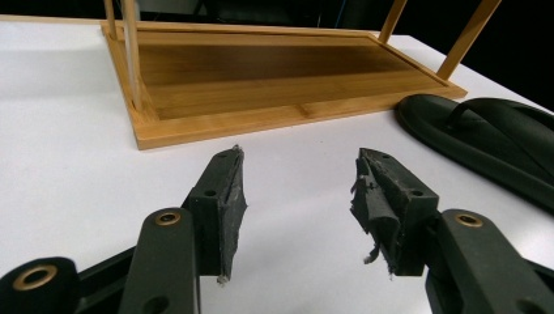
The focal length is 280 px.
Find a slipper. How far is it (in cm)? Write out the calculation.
Location: (485, 145)
Opposite edges: (470, 167), (507, 99)
Size in pixels = sqrt((507 - 470)^2 + (167 - 99)^2) = 77 px
True size ≈ 7.7 cm
Distance from the camera = focal length * true size / size in pixels = 280 * 7.7 / 77 = 28.0 cm
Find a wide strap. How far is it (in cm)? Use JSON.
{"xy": [506, 114], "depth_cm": 26.0}
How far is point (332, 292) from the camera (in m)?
0.162
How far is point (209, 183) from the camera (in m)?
0.081
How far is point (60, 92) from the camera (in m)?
0.240
